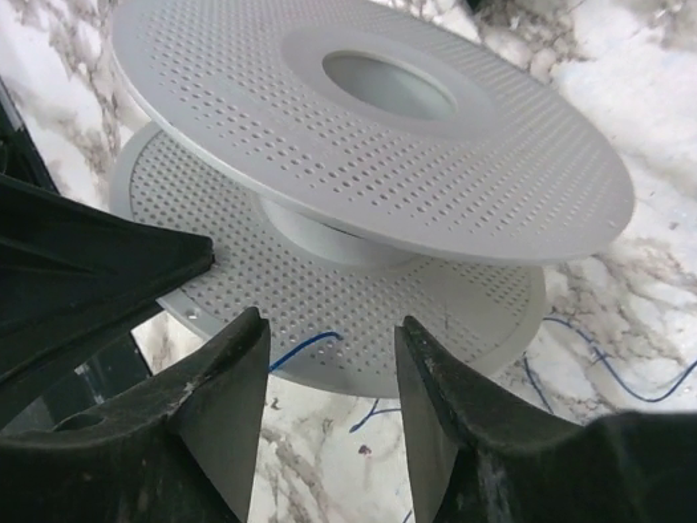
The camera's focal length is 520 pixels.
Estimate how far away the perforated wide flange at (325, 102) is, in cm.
16.9
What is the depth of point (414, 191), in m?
0.142
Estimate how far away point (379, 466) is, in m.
0.385
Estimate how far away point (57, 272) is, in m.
0.156
